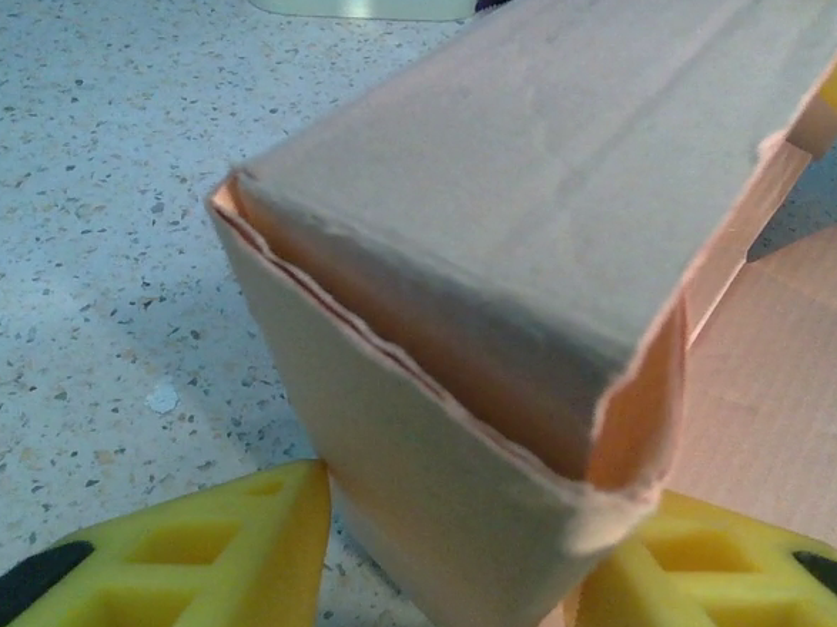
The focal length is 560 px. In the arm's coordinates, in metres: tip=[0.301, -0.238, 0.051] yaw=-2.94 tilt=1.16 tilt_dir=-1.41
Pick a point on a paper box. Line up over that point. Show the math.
Paper box: pixel (405, 304)
Where the gripper would land: (421, 554)
Gap right in the picture ≈ -0.008 m
Gap up in the picture ≈ -0.001 m
Picture right, in the arm's axes = (cos(yaw), sin(yaw)) = (cos(-2.94), sin(-2.94)) = (-0.980, -0.200)
Picture up, in the arm's axes = (-sin(yaw), cos(yaw)) = (0.200, -0.980)
Move = gap right · picture right + gap up · picture up = -0.008 · (-0.980, -0.200) + (-0.001) · (0.200, -0.980) = (0.008, 0.003) m
Goal = tip + move = (0.301, -0.238) + (0.008, 0.003) = (0.309, -0.235) m
Length of the move = √(0.008² + 0.003²) = 0.009 m
Lined up before moving (within 0.02 m)? 0.009 < 0.02, so yes
